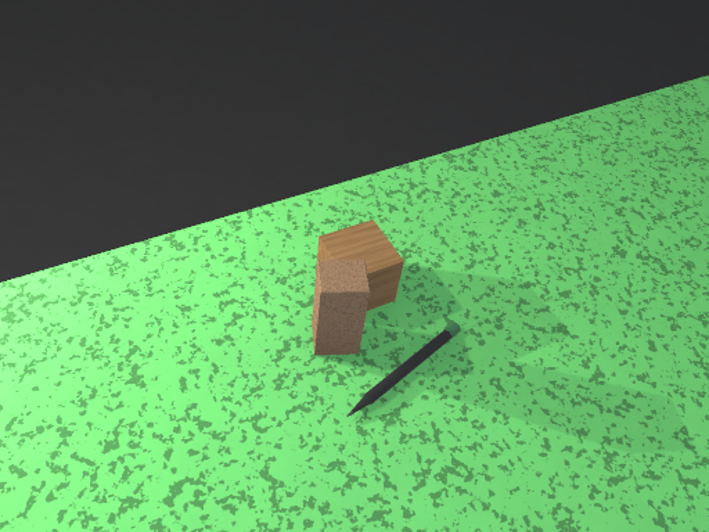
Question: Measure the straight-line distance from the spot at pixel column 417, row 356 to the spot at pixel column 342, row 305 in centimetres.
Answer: 10 centimetres

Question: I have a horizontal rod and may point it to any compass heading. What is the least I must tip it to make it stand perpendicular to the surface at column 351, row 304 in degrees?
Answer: 0 deg

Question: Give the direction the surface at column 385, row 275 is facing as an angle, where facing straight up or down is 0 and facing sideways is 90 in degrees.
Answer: 89 deg

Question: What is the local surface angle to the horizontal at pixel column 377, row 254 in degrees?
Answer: 0 deg

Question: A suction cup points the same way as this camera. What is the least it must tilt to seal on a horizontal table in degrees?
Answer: 42 deg

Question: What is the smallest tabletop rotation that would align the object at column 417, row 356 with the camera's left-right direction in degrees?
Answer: 44 deg

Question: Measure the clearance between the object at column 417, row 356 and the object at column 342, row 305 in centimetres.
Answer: 4 centimetres

